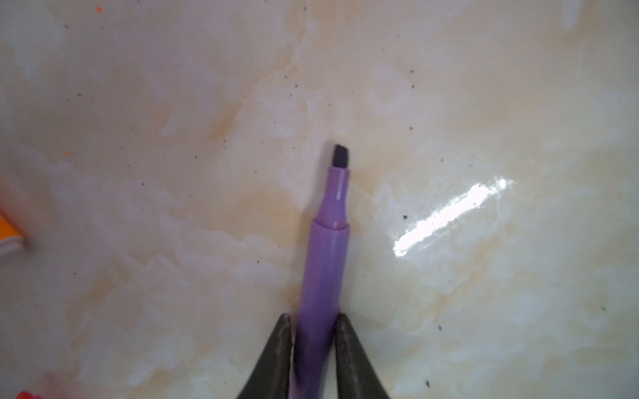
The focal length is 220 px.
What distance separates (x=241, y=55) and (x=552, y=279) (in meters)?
0.141

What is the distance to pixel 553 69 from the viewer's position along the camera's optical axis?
74 mm

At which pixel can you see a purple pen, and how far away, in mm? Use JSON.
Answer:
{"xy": [324, 263], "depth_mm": 82}

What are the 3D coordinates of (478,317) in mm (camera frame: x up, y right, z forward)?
(-45, 68, 90)

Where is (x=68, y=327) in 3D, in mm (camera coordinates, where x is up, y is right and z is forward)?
(-60, -121, 112)

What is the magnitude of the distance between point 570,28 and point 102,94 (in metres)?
0.169

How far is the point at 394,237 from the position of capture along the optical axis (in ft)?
0.290

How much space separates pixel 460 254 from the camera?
0.087 meters

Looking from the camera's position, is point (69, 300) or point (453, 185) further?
point (69, 300)

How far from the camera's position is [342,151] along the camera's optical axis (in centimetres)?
8.4

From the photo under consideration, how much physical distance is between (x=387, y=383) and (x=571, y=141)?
112mm

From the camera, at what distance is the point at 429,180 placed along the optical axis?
0.274ft

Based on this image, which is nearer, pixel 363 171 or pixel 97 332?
pixel 363 171

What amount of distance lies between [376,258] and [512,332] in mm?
61

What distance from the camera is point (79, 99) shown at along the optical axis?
0.301 ft

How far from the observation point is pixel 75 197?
3.91 inches

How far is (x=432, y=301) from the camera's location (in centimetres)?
9.1
